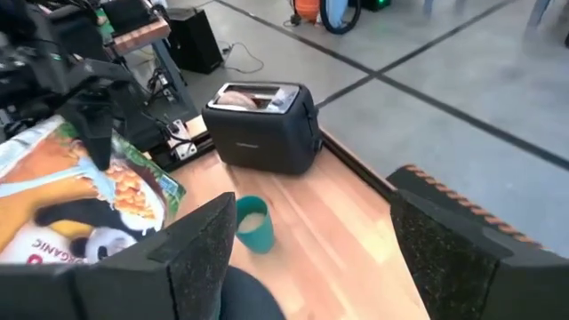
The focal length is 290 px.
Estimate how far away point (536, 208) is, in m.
1.349
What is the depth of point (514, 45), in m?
2.278
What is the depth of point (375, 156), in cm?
179.2
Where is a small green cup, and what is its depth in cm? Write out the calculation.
Location: (258, 239)
Opposite edges: (255, 196), (255, 252)
Size in the image = 252 - 196 = 56 px
Real size ~ 10.5 cm
Depth = focal length * real size / size in the image = 290 * 10.5 / 56 = 54.4 cm
